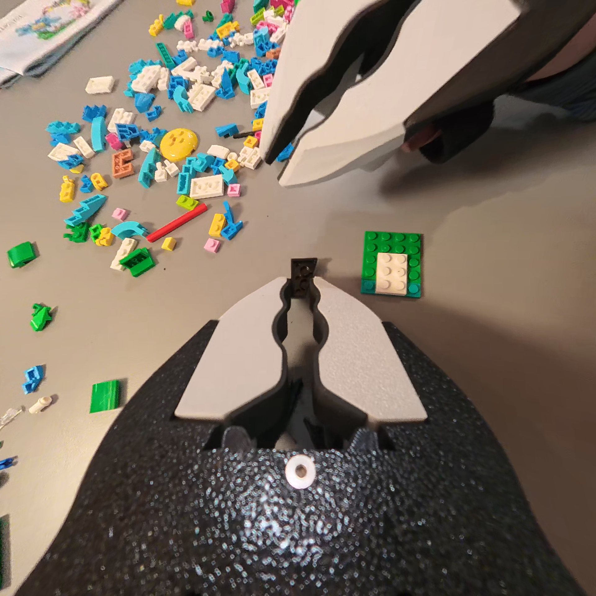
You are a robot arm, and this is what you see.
Camera-wise, point x=557, y=126 or point x=561, y=83, which is closer? -> point x=561, y=83
Point x=156, y=169 is how far from the camera? -> 19.8 cm
From where this photo was taken, how far away is point x=471, y=165? -> 16.3 cm
